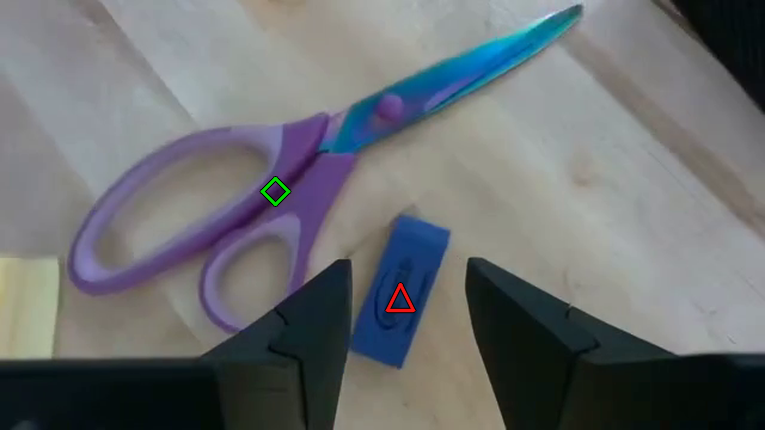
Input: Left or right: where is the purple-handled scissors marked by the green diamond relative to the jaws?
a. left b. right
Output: a
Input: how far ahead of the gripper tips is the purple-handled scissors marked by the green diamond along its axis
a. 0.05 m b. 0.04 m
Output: b
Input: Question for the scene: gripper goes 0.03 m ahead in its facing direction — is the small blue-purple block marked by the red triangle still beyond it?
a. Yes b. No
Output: b
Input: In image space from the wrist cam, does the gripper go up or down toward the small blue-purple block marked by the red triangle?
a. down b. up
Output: a
